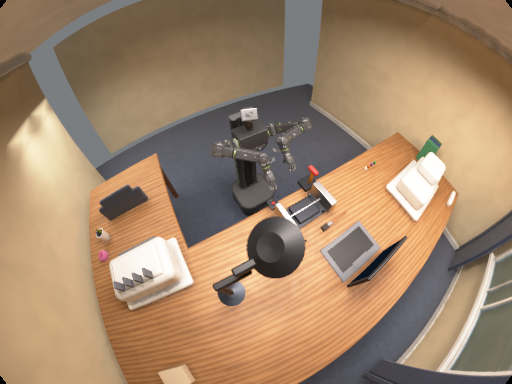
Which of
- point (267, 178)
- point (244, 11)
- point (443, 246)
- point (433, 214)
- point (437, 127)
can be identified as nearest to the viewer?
point (267, 178)

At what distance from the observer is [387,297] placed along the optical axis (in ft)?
3.333

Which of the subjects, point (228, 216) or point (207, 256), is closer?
point (207, 256)

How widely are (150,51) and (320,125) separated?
346.2 centimetres

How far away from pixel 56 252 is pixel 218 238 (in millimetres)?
1516

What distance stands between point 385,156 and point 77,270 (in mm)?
3420

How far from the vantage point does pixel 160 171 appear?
5.846 feet

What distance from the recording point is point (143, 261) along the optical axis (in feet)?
3.311

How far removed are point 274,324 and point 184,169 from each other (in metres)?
2.522

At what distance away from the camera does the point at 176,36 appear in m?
2.343

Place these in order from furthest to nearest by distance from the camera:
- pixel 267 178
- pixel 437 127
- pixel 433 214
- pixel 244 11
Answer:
1. pixel 244 11
2. pixel 437 127
3. pixel 433 214
4. pixel 267 178

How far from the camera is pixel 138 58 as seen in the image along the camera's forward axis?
2.276m

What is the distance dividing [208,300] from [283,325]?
0.524m

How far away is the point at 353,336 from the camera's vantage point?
0.899 meters

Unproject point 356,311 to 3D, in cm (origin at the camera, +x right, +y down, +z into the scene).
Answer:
(69.4, 82.5, 100.0)

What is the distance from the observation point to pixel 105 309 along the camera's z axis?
0.994m

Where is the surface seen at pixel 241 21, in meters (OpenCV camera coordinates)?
(-0.283, -3.329, 2.642)

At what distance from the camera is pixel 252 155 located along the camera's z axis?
1179 mm

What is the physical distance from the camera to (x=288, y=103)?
383.8 centimetres

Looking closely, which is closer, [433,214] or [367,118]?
[433,214]

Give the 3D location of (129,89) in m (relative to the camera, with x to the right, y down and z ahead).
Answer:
(-2.335, -1.892, 2.598)

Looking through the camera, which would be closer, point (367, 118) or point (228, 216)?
point (228, 216)

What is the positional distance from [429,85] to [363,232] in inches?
86.05
